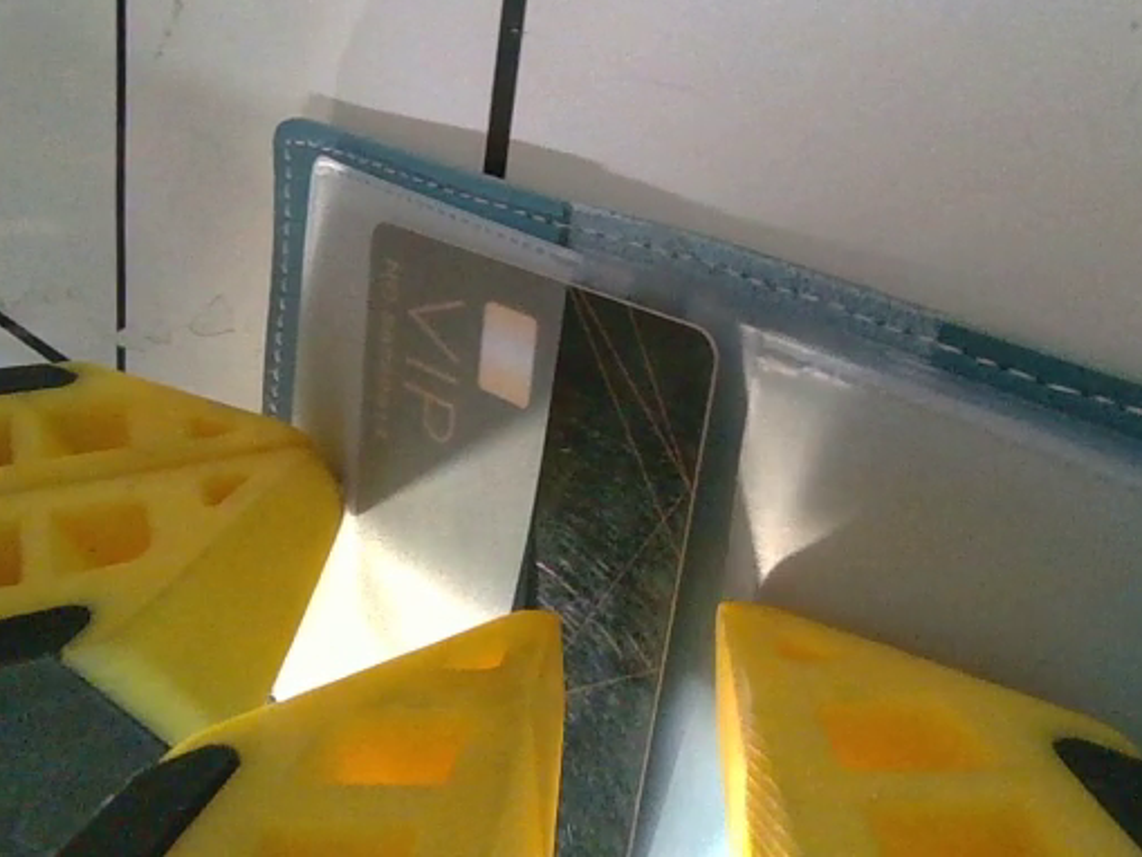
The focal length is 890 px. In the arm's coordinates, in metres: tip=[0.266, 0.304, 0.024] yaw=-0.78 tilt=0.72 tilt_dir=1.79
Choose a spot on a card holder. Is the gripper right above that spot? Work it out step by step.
Card holder: pixel (1107, 544)
Going straight down, the gripper lands at: (679, 627)
Error right in the picture ≈ 0.041 m
Error up in the picture ≈ 0.017 m
Picture right, in the arm's axes = (cos(yaw), sin(yaw)) = (cos(-0.78), sin(-0.78)) = (0.711, -0.703)
Picture up, in the arm's axes = (-sin(yaw), cos(yaw)) = (0.703, 0.711)
Move = error right * picture right + error up * picture up = 0.041 * (0.711, -0.703) + 0.017 * (0.703, 0.711) = (0.041, -0.017) m
New position = tip + move = (0.266, 0.304) + (0.041, -0.017) = (0.307, 0.287) m
Length of the move = sqrt(0.041^2 + (-0.017)^2) = 0.044 m
Lined up (within 0.02 m)? 0.044 >= 0.02, so no
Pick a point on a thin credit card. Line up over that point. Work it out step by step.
Thin credit card: pixel (535, 407)
Going straight down, the gripper lands at: (679, 627)
Error right in the picture ≈ -0.020 m
Error up in the picture ≈ 0.023 m
Picture right, in the arm's axes = (cos(yaw), sin(yaw)) = (cos(-0.78), sin(-0.78)) = (0.711, -0.703)
Picture up, in the arm's axes = (-sin(yaw), cos(yaw)) = (0.703, 0.711)
Move = error right * picture right + error up * picture up = -0.020 * (0.711, -0.703) + 0.023 * (0.703, 0.711) = (0.002, 0.030) m
New position = tip + move = (0.266, 0.304) + (0.002, 0.030) = (0.268, 0.334) m
Length of the move = sqrt(0.002^2 + 0.030^2) = 0.030 m
Lined up to begin with (within 0.02 m)? 0.030 >= 0.02, so no
